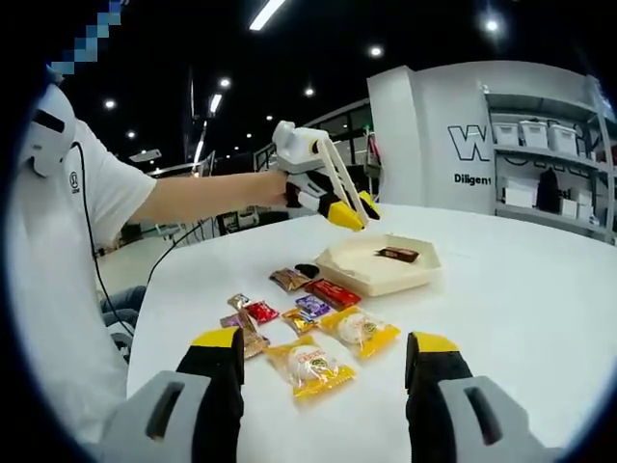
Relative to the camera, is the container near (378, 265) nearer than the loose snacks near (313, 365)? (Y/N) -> N
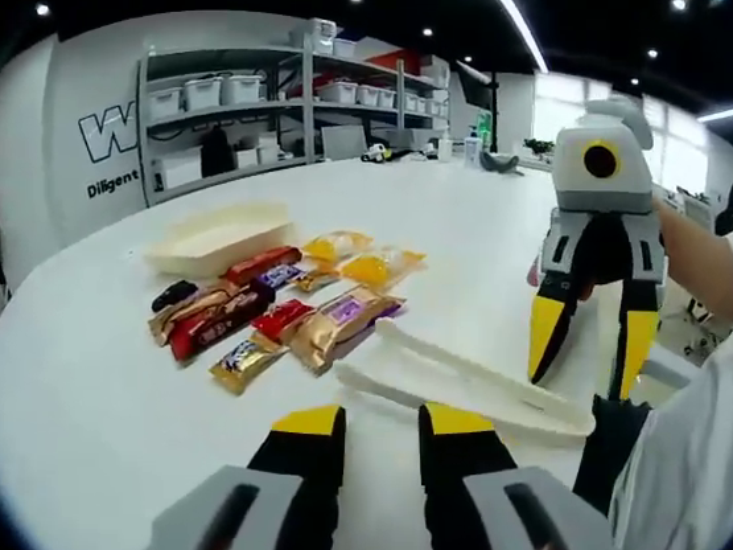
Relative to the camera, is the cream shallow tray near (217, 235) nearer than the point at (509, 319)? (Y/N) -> N
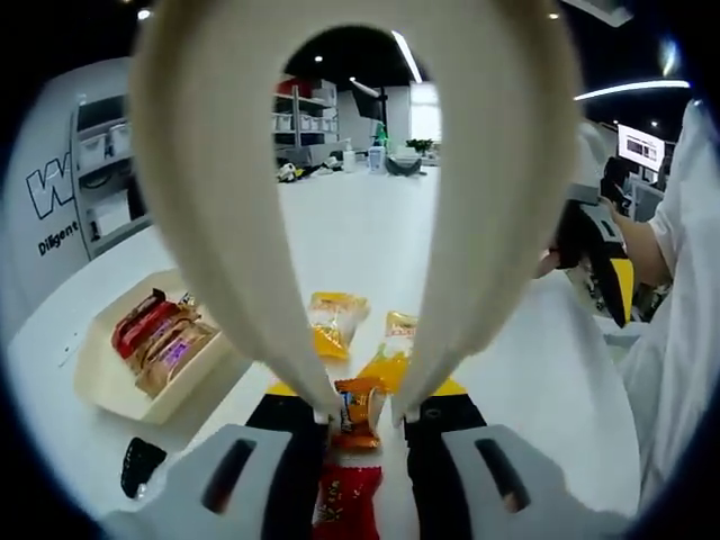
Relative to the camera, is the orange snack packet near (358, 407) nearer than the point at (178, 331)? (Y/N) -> Y
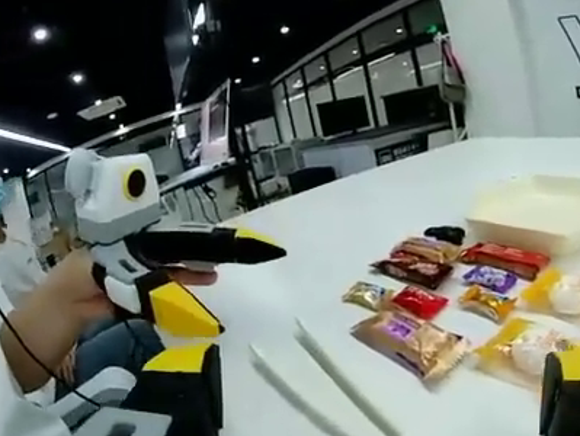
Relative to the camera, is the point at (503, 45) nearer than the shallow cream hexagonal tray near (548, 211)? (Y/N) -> N
